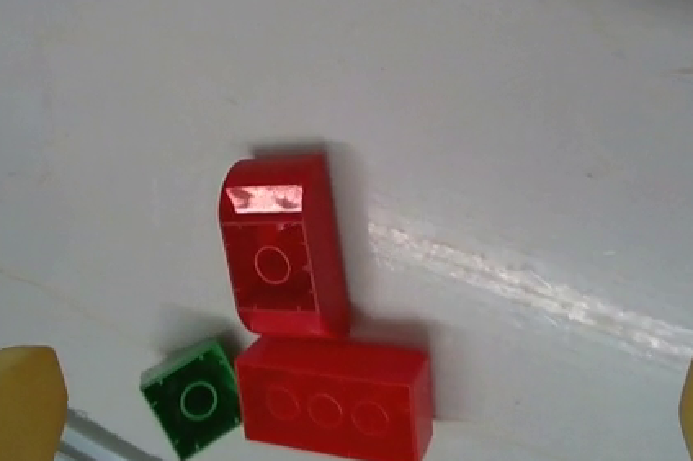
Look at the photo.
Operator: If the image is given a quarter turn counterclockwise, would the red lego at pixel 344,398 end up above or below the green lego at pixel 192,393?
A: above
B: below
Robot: A
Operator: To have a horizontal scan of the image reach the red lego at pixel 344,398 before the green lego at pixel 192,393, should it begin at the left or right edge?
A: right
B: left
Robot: A
